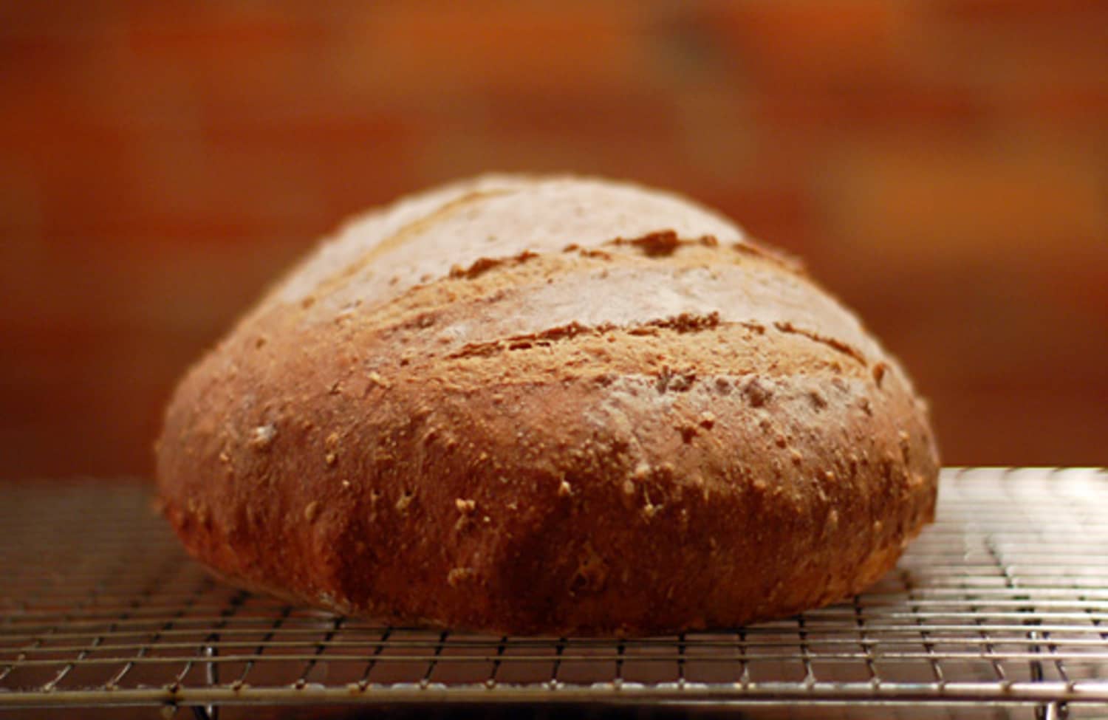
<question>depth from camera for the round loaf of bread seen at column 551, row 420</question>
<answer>About 44.7 cm from the camera.</answer>
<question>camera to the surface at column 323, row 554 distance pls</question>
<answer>Somewhere near 46.0 cm.</answer>
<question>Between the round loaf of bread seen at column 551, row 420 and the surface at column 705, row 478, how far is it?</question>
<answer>Approximately 4.1 cm.</answer>
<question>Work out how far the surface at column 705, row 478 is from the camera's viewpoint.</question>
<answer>44.8 cm or so.</answer>
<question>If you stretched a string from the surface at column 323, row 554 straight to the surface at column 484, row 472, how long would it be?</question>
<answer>Around 4.9 cm, point to point.</answer>
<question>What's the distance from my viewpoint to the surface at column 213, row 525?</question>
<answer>It's about 49.1 cm away.</answer>
